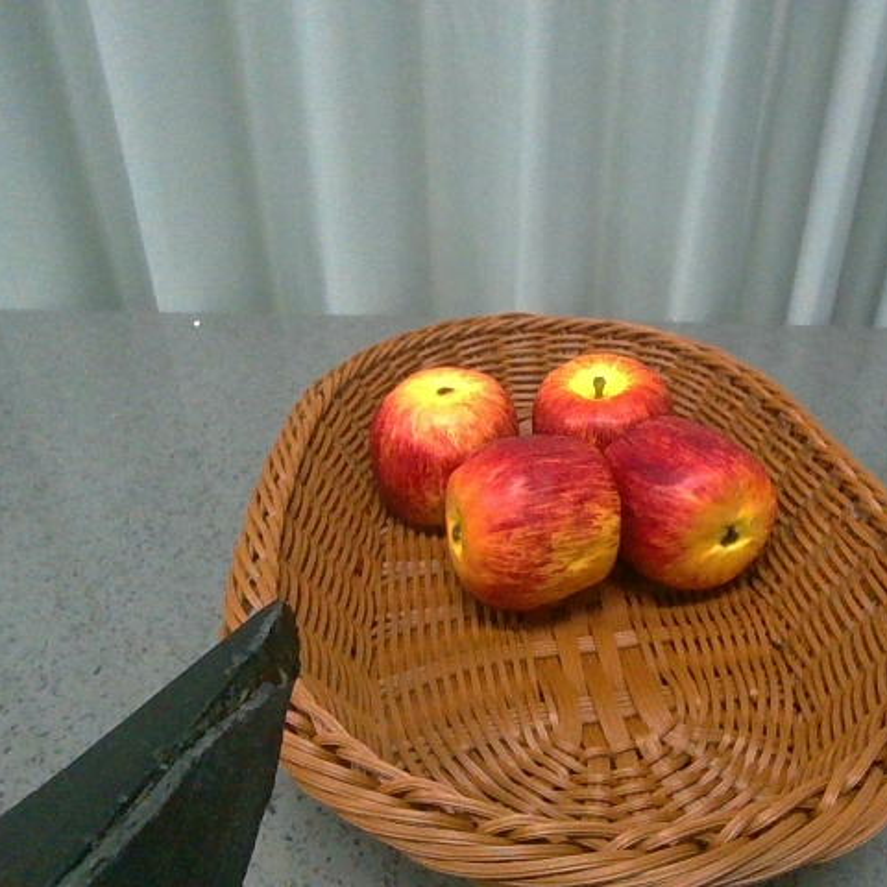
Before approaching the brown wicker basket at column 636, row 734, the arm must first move 2.8 cm to the right and 13.8 cm down.
